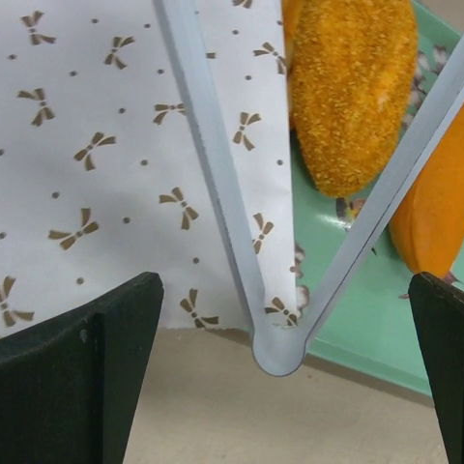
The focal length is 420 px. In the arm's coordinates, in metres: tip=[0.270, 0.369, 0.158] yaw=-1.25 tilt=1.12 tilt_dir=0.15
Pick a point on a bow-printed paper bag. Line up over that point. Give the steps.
Bow-printed paper bag: at (42, 200)
Where the gripper would land: (275, 284)
Gap right in the image ≈ -0.087 m
Gap up in the image ≈ 0.030 m
Image right, in the arm's axes = (cos(yaw), sin(yaw)) = (cos(-1.25), sin(-1.25)) = (0.315, -0.949)
Image up, in the arm's axes = (-sin(yaw), cos(yaw)) = (0.949, 0.315)
Move = gap right × image right + gap up × image up = -0.087 × (0.315, -0.949) + 0.030 × (0.949, 0.315) = (0.001, 0.092) m
Goal = tip + move = (0.270, 0.369) + (0.001, 0.092) = (0.271, 0.461) m
Distance to move = √(0.001² + 0.092²) = 0.092 m
Lined up before the move (within 0.02 m)? 0.092 ≥ 0.02, so no
